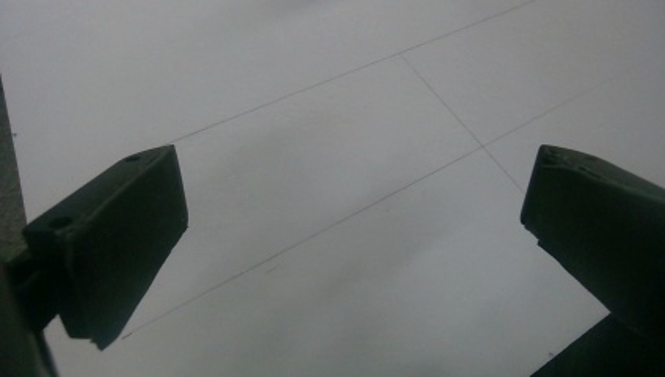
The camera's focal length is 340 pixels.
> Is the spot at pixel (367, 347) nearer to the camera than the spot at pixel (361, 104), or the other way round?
The spot at pixel (367, 347).
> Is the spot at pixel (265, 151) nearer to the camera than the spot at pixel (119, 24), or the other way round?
The spot at pixel (265, 151).
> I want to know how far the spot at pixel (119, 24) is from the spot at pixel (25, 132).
4.0 inches.
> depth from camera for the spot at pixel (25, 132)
7.9 inches.
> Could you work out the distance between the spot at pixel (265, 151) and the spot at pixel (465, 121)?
5.1 inches.
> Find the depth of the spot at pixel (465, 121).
8.8 inches.
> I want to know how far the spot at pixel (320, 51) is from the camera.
9.7 inches.
